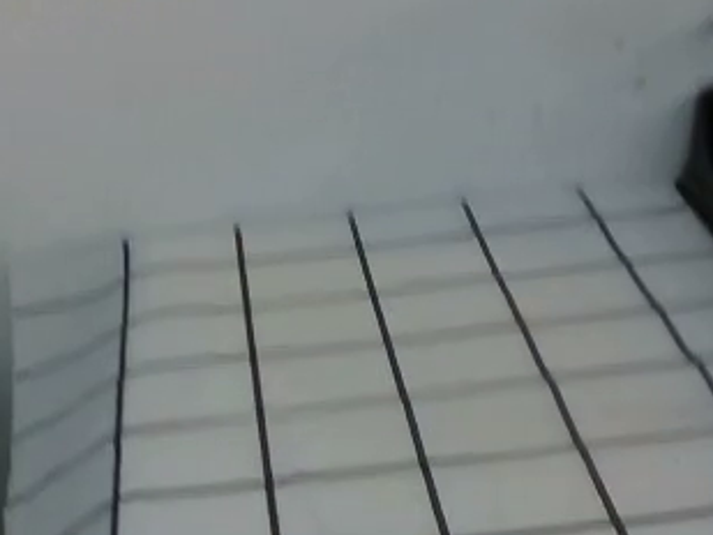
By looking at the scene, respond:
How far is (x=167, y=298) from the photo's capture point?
0.562m

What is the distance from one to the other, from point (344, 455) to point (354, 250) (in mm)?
153

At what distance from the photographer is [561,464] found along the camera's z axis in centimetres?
44.2

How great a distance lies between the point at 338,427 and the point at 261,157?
0.556 ft

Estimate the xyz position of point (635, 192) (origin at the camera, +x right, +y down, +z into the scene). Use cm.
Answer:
(12.0, -3.2, 62.5)

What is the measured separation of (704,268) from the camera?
21.94 inches

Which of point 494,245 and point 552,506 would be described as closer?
point 552,506

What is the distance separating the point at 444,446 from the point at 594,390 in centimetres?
6.0

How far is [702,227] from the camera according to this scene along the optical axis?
588mm

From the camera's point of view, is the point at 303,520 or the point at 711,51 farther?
the point at 711,51

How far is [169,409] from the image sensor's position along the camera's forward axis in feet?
1.588

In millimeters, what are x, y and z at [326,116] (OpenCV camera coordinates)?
(-13, -63, 595)

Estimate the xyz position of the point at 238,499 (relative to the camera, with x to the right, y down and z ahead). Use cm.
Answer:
(-3.7, 7.3, 43.3)

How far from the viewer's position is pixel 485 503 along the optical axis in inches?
16.73

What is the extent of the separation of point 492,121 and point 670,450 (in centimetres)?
20.4

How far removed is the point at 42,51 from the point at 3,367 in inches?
5.79

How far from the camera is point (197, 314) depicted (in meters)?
0.546

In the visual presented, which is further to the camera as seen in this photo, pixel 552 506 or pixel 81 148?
pixel 81 148

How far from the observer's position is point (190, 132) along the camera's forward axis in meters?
0.591

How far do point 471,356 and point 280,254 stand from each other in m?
0.118

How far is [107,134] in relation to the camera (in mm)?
586
